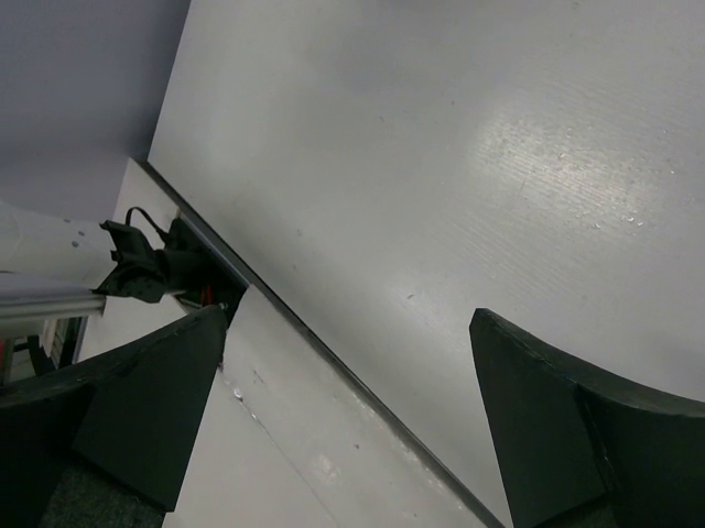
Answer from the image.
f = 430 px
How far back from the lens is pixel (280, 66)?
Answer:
~52.0 centimeters
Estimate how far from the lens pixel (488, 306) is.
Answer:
~36.2 centimeters
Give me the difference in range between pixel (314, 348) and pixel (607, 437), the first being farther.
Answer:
~41.9 centimeters
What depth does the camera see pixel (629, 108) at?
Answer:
~29.7 centimeters
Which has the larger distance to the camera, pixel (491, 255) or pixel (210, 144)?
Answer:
Pixel (210, 144)
